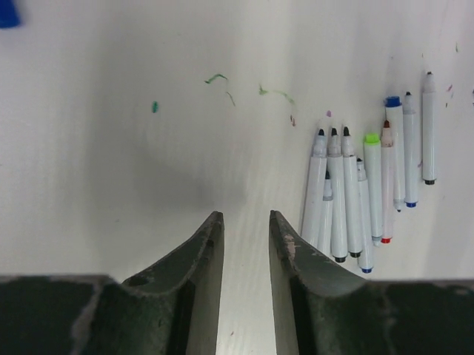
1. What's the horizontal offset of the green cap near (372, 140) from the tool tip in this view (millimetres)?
It's 80 millimeters to the right.
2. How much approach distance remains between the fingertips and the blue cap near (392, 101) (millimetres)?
Approx. 85 millimeters.
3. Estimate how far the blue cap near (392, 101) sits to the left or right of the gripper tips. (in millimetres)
I'd say 93 millimeters to the right.
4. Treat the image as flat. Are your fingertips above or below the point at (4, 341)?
In the image, the fingertips are above the point at (4, 341).
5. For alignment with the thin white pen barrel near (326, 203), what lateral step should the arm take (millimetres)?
Roughly 48 millimeters to the right.
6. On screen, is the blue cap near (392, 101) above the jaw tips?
Yes.
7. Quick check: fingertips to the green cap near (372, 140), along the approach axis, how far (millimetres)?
67 millimeters from the fingertips.
